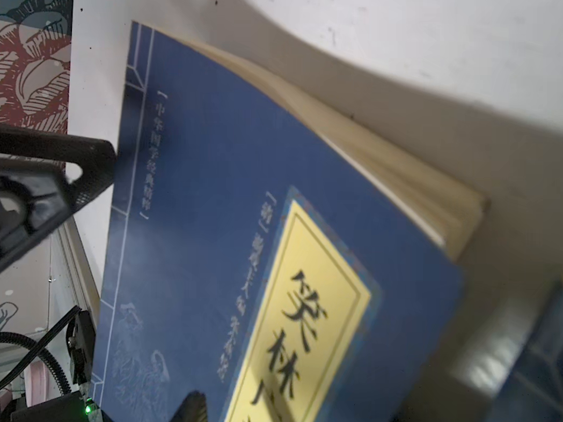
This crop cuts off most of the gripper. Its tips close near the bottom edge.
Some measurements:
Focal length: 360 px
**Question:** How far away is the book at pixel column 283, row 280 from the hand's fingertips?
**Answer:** 3.4 cm

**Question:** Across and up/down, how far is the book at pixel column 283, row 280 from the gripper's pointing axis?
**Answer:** right: 0.1 cm and up: 3.3 cm

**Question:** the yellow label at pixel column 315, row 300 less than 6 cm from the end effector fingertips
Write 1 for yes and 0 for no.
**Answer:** 1

